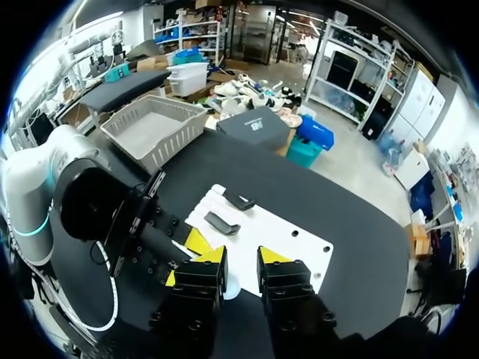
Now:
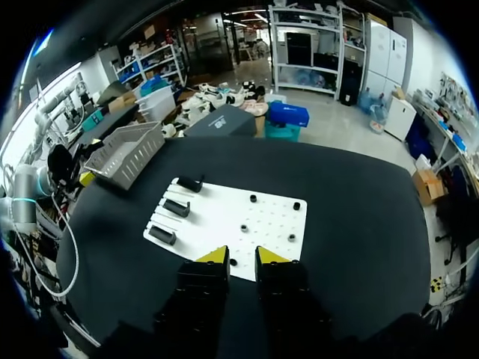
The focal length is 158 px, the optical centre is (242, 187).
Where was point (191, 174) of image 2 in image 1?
[233, 185]
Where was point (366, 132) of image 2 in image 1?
[376, 171]
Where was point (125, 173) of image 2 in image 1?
[155, 157]
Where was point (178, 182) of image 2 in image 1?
[224, 194]
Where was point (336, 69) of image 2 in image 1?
[369, 101]
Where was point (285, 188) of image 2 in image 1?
[319, 228]
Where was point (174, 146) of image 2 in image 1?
[212, 140]
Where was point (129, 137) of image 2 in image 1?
[159, 109]
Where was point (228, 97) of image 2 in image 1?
[269, 100]
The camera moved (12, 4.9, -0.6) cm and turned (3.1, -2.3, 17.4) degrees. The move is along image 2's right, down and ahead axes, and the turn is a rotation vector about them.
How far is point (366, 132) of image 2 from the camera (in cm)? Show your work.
In image 1: (376, 171)
Lens distortion: too large to triangulate
Depth ≈ 160.1 cm
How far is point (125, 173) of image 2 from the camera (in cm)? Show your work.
In image 1: (155, 157)
Lens distortion: too large to triangulate
Depth ≈ 34.9 cm
